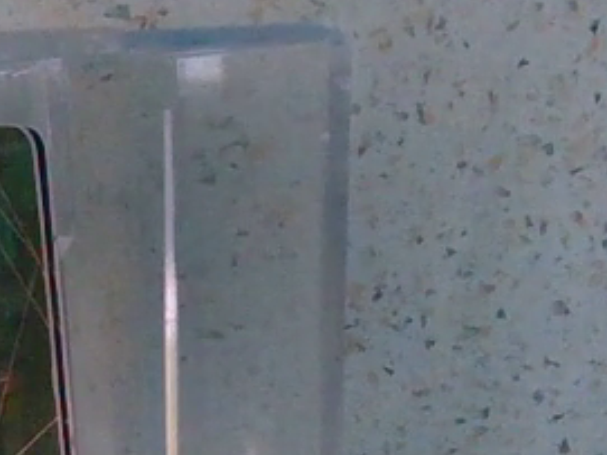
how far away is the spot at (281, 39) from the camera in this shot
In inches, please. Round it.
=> Approximately 7 inches.
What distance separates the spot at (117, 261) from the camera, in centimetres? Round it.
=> Somewhere near 16 centimetres.
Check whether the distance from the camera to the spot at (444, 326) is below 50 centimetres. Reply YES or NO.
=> YES
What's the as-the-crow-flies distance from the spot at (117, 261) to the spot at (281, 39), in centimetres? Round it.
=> Close to 5 centimetres.
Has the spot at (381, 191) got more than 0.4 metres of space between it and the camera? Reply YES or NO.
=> NO
